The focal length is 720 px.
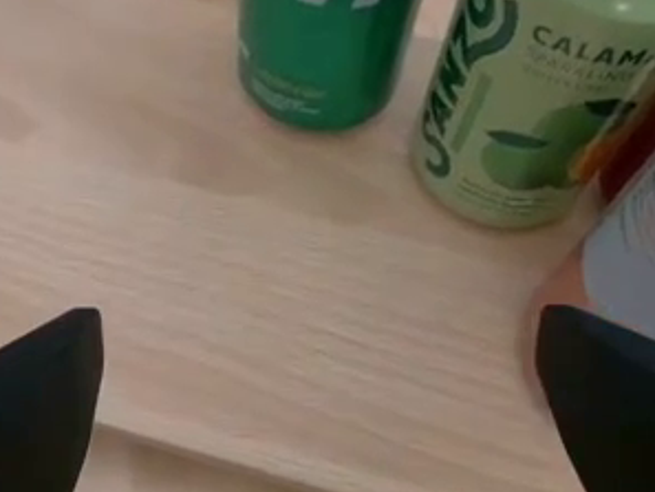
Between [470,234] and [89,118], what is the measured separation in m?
0.16

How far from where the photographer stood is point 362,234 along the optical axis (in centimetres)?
27.2

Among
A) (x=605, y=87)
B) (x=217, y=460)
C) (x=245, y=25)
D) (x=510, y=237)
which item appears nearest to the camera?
(x=605, y=87)

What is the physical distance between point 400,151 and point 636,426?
8.34 inches

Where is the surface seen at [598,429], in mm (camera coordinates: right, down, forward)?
(34, 23, 96)

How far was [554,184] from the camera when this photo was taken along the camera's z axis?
24.7cm

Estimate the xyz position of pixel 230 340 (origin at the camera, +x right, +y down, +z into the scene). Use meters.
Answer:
(-0.034, 0.033, 0.247)

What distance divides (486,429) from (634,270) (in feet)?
0.28

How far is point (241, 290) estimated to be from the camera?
25.7cm

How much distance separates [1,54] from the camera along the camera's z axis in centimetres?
29.4

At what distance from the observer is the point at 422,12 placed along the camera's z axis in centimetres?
39.9

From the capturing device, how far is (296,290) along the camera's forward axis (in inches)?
10.19

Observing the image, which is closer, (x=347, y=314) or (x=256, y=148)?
(x=347, y=314)

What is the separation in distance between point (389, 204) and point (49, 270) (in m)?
0.13

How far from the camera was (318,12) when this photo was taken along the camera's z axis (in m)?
0.23

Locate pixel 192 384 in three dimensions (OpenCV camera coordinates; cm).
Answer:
(-4.5, 4.6, 23.9)

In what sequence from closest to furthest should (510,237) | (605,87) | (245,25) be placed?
(605,87)
(245,25)
(510,237)

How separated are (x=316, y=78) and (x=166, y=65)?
81 mm

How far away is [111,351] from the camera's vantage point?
24.0 centimetres

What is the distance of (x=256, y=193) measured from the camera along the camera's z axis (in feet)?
0.91

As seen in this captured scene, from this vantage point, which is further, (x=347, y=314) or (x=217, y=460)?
(x=347, y=314)

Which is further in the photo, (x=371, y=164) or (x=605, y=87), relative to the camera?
(x=371, y=164)

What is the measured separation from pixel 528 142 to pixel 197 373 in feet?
0.43
